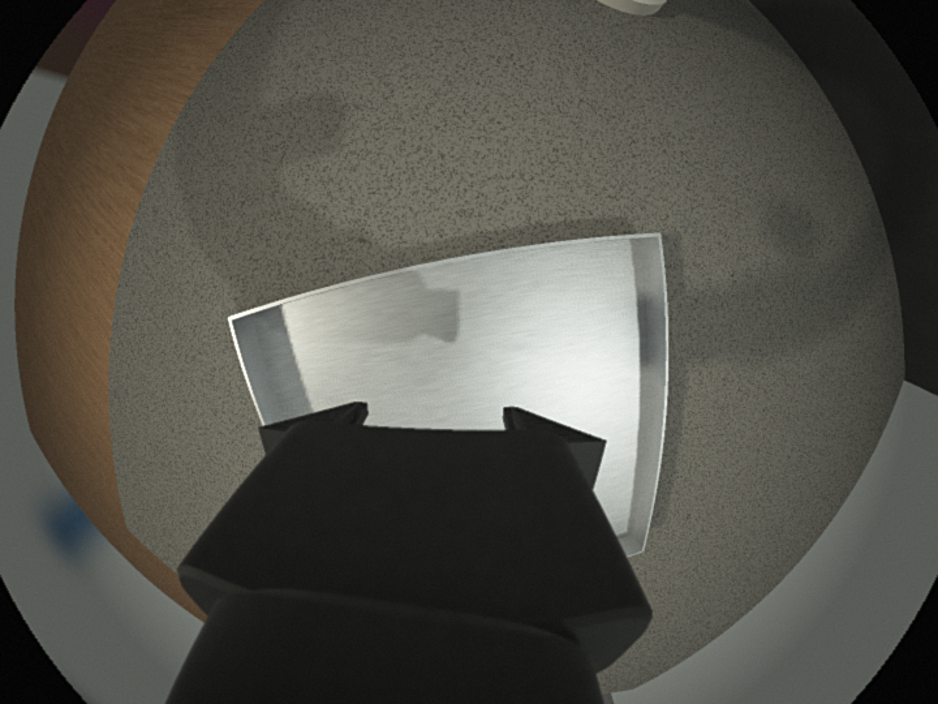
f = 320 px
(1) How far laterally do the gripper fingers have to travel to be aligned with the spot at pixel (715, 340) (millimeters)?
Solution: 209 millimeters to the right
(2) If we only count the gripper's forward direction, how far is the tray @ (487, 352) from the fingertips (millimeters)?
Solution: Approx. 58 millimeters
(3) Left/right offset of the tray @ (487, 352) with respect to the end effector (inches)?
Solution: 1.1 inches to the right
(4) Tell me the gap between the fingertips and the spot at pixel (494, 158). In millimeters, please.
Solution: Approx. 146 millimeters
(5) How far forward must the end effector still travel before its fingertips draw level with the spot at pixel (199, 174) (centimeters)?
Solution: Approx. 6.6 centimeters
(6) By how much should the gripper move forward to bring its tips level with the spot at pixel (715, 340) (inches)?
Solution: Approx. 2.4 inches
